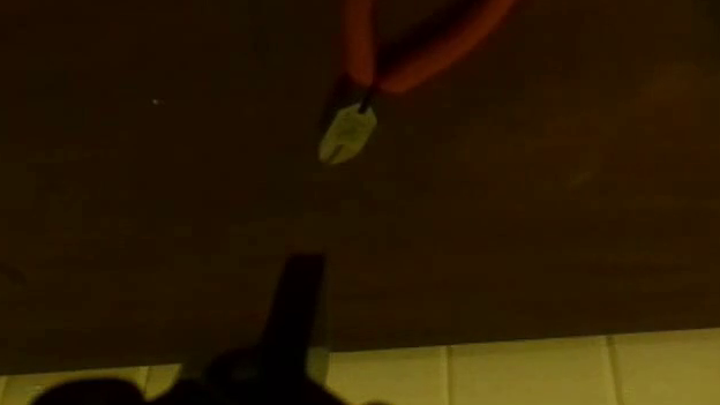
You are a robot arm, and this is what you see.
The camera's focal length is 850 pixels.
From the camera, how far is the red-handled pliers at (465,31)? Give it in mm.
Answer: About 253 mm
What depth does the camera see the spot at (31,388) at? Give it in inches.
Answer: About 17.7 in
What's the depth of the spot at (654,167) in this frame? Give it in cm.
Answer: About 31.6 cm
